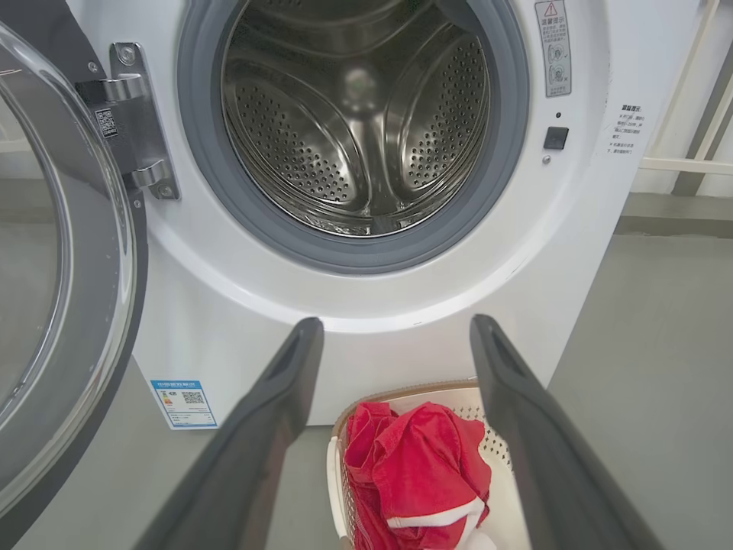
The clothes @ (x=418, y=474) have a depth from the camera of 429 mm.
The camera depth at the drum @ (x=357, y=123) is 758 mm.
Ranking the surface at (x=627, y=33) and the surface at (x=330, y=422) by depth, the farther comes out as the surface at (x=330, y=422).
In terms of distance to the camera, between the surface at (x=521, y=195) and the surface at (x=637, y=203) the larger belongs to the surface at (x=637, y=203).
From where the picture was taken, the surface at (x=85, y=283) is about 307 mm away.
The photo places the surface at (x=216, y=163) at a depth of 418 mm.
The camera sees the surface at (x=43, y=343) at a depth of 294 mm.
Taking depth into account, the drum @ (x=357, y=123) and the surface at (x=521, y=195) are 433 mm apart.
